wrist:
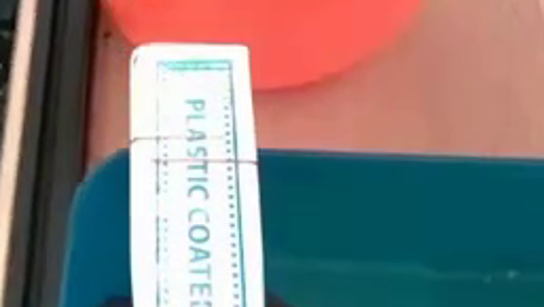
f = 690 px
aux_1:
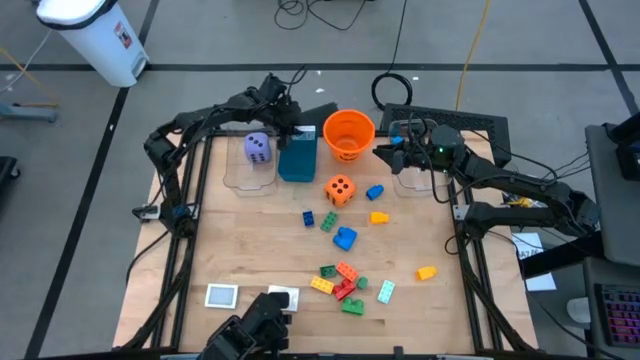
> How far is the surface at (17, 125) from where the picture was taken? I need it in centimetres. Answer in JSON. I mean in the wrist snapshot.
{"estimate_cm": 22.6}
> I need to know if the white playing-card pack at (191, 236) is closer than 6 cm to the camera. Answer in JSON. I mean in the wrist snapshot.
{"estimate": false}
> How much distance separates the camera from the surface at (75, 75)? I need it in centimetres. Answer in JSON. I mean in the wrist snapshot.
{"estimate_cm": 23.2}
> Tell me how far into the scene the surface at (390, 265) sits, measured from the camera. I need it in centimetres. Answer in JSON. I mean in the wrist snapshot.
{"estimate_cm": 22.1}
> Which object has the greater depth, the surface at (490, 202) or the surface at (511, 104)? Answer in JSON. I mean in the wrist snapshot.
{"estimate": "surface at (511, 104)"}
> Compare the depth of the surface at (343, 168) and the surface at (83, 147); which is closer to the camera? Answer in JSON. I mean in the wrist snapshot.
{"estimate": "surface at (343, 168)"}
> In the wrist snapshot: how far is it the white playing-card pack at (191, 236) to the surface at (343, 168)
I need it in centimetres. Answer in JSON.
{"estimate_cm": 8.0}
